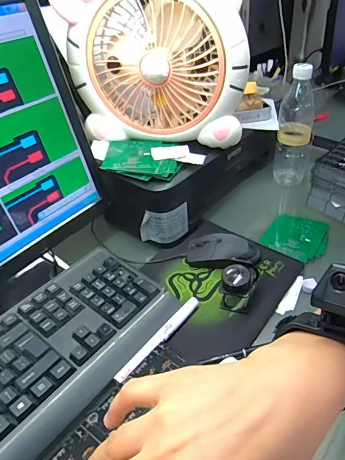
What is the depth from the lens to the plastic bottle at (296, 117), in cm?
69.5
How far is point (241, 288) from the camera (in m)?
0.470
